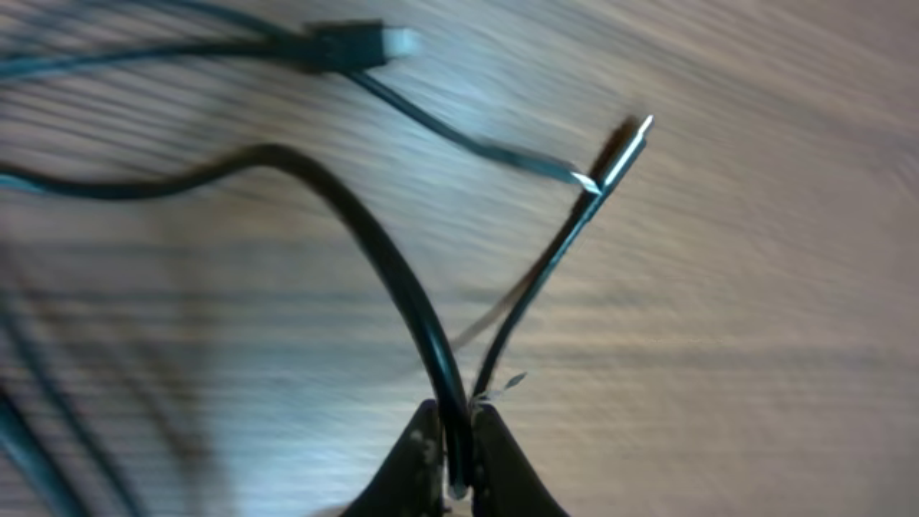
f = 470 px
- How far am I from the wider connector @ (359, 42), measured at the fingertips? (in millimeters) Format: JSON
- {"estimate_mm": 118}
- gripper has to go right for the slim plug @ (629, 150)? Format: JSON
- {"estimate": true}
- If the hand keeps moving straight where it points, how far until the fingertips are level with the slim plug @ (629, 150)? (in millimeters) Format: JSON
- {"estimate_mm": 107}
